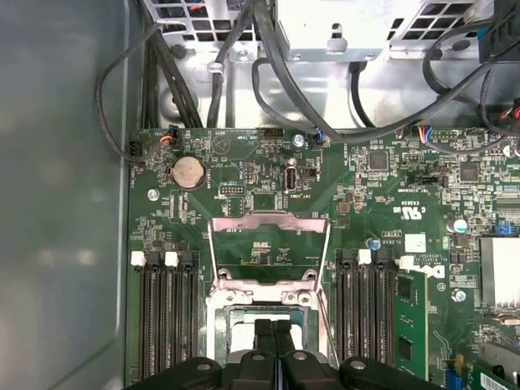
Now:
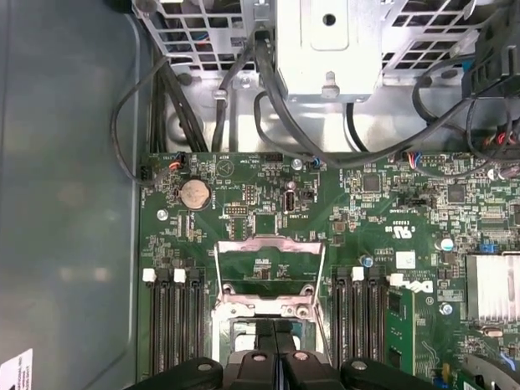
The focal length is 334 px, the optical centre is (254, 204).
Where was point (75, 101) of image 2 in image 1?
[52, 58]
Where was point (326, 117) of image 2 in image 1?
[329, 92]
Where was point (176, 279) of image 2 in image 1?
[167, 263]
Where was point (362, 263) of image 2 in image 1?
[369, 246]
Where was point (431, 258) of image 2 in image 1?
[443, 241]
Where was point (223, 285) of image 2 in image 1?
[218, 270]
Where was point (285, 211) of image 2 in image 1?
[286, 190]
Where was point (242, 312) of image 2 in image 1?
[239, 299]
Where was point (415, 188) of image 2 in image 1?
[425, 166]
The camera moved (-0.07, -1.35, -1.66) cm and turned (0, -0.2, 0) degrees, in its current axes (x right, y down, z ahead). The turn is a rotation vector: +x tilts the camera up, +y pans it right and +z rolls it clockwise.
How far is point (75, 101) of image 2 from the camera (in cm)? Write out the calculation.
In image 1: (52, 58)
Lens distortion: small
Corrected for the turn = (52, 58) rotated by (0, 0.2, 0) degrees = (54, 58)
Parallax in y = 58 - 101 = -43 px
Pixels from centre = 58 - 204 = -146 px
Depth = (focal length * move down - pixels from centre * move ahead) / parallax = (334 * (-1.35) - (-146) * (-1.66)) / (-43) = (-450.9 - 242.36) / (-43) = -693.26 / (-43) = 16.1 cm
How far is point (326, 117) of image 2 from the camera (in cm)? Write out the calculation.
In image 1: (329, 92)
Lens distortion: small
Corrected for the turn = (329, 92) rotated by (0, 0.2, 0) degrees = (330, 92)
Parallax in y = 92 - 117 = -25 px
Pixels from centre = 92 - 204 = -112 px
Depth = (focal length * move down - pixels from centre * move ahead) / parallax = (334 * (-1.35) - (-112) * (-1.66)) / (-25) = (-450.9 - 185.92) / (-25) = -636.82 / (-25) = 25.5 cm
